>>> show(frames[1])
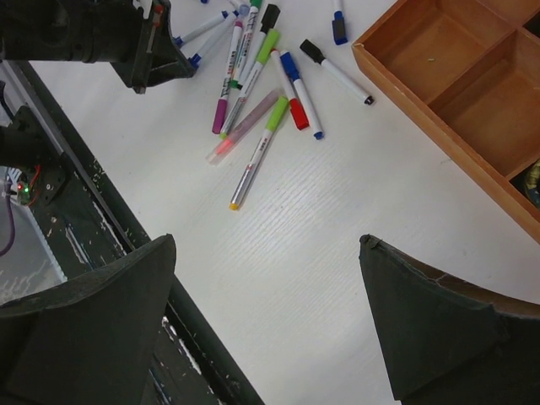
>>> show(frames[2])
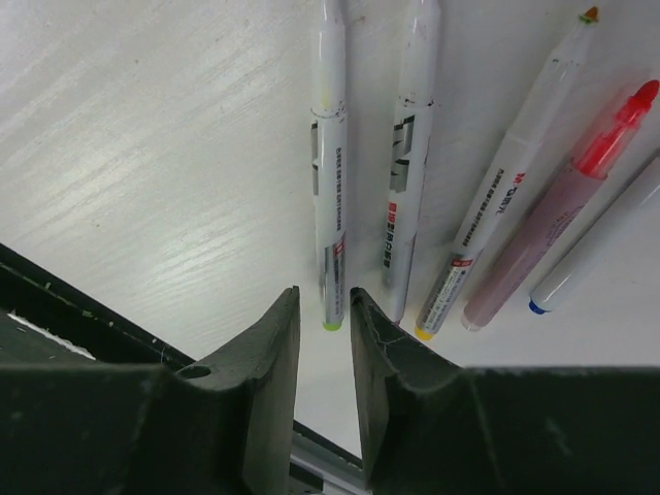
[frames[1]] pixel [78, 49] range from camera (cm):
28.5
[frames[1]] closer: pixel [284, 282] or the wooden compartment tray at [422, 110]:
wooden compartment tray at [422, 110]
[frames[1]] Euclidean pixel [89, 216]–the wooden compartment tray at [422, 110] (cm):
45.9
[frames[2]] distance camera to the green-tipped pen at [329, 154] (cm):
11.5
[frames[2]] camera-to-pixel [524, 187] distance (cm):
12.4
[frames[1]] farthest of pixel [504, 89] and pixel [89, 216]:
pixel [89, 216]
